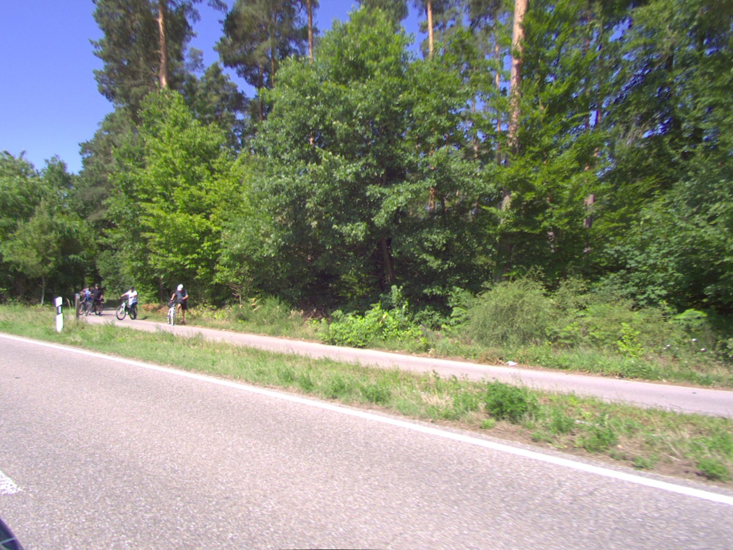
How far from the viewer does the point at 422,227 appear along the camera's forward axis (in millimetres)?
15457

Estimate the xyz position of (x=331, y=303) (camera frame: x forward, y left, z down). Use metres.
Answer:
(19.46, 1.53, 1.19)

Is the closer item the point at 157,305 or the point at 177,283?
the point at 177,283

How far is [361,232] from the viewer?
528 inches

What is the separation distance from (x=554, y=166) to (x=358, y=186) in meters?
5.55

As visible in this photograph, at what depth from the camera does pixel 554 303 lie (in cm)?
1156

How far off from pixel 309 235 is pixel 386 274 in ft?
13.6

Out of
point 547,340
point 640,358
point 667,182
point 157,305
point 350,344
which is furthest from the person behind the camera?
point 157,305

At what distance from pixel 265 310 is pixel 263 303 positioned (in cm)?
378

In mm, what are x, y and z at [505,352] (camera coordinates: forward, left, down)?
(10989, -3237, 1773)

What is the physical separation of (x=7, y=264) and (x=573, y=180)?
35.4 meters

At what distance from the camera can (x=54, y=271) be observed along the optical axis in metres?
28.7

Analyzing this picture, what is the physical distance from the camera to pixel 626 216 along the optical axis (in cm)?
1393

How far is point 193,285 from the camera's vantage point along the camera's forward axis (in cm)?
2280

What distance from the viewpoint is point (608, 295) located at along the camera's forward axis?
13108 mm

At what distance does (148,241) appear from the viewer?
23343 millimetres

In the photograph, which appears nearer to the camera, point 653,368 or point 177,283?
point 653,368

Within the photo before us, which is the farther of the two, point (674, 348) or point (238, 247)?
point (238, 247)

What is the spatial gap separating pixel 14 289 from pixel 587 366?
36710 mm

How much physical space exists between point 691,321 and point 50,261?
32.8 meters

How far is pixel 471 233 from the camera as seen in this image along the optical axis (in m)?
15.1

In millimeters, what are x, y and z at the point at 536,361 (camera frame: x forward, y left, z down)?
(10502, -3760, 1874)

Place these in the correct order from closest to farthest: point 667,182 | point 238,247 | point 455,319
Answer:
1. point 455,319
2. point 238,247
3. point 667,182
